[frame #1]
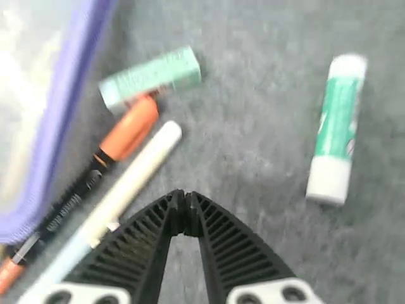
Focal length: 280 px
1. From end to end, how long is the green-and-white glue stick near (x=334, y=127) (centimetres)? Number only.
8.5
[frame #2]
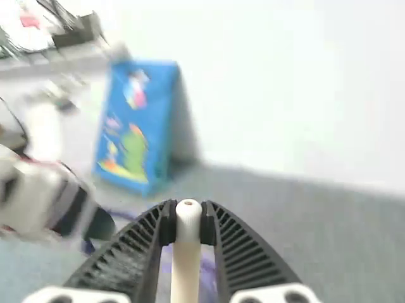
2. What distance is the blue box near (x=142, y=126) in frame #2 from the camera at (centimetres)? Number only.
59.6
